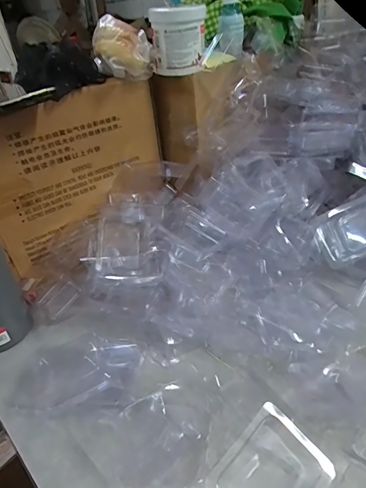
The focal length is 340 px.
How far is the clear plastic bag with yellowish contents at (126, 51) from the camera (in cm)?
45.2
